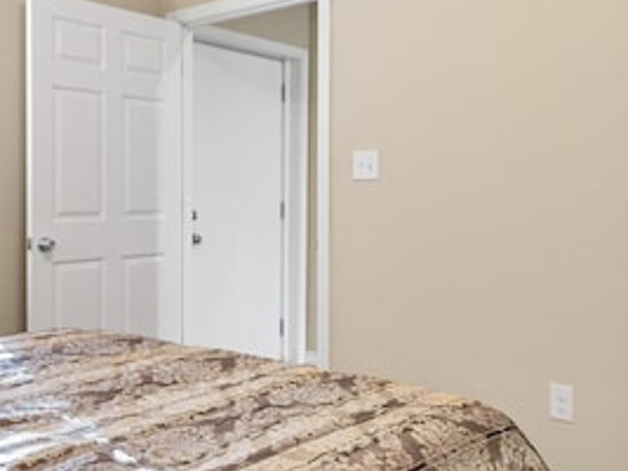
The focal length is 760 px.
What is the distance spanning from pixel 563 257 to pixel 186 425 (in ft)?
5.91

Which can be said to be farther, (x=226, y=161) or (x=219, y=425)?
(x=226, y=161)

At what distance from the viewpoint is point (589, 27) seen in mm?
2701

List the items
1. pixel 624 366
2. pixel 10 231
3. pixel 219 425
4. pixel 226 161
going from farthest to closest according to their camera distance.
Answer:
pixel 226 161 → pixel 10 231 → pixel 624 366 → pixel 219 425

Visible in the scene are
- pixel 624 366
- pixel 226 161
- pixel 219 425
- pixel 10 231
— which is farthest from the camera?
pixel 226 161

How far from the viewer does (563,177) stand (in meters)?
2.77

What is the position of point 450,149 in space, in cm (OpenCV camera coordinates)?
(52, -34, 302)

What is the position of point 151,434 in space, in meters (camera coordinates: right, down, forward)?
(-0.29, 0.35, 1.31)

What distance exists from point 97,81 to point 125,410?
2.33 metres

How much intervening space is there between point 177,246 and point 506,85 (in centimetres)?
181

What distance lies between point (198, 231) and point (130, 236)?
2.50 feet

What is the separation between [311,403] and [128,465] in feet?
1.58

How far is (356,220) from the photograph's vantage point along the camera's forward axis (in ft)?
10.8

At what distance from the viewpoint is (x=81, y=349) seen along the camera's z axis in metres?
2.01

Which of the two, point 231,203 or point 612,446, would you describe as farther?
point 231,203

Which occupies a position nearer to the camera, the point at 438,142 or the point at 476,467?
the point at 476,467

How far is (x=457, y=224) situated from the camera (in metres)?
3.01

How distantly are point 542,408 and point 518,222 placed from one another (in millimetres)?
667

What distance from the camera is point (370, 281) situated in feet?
10.7

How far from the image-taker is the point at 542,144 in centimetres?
281

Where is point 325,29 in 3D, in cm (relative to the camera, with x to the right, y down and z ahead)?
(4, -91, 334)

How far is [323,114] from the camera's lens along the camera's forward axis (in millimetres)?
3386

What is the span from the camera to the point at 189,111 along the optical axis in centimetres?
388
